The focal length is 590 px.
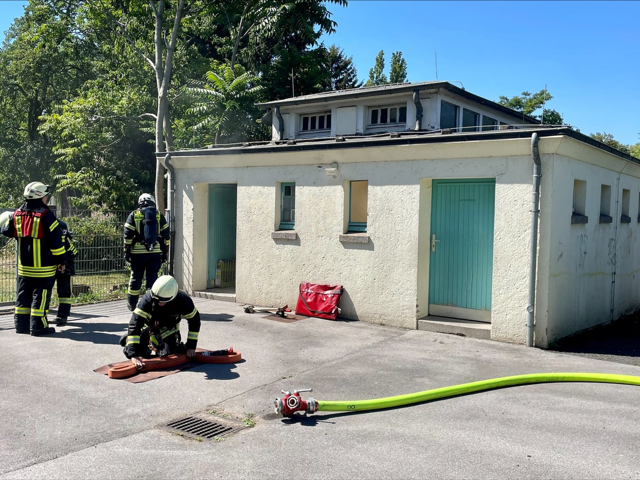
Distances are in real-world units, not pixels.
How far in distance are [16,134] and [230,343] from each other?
1372 inches

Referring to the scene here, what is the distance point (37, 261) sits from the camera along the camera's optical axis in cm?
933

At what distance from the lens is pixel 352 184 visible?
11.5m

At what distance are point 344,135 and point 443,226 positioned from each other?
6.42 metres

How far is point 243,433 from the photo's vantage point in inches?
218

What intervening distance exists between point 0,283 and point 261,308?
16.6 ft

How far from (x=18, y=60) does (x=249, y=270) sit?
95.2 ft

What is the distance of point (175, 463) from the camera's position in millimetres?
4785

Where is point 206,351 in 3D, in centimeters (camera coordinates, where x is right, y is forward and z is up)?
(-153, 794, -151)

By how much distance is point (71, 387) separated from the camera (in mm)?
6885

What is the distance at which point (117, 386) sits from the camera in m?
6.96

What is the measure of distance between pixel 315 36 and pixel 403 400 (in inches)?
807

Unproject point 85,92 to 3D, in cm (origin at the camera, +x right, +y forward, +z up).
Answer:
(-1049, 2632, 661)

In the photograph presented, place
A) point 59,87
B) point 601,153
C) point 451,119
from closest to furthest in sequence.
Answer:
point 601,153
point 451,119
point 59,87

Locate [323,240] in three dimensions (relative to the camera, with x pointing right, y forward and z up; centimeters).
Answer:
(8, 1162, -2)

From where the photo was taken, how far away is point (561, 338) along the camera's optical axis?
31.6 feet

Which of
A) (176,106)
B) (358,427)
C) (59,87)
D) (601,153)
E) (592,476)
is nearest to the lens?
(592,476)

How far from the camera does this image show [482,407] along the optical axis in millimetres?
6286

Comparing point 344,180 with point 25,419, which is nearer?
point 25,419

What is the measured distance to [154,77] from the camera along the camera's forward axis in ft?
79.0

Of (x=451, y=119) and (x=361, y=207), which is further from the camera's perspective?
(x=451, y=119)

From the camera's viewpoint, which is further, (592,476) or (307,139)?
(307,139)

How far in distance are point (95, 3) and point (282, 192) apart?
11.4 meters
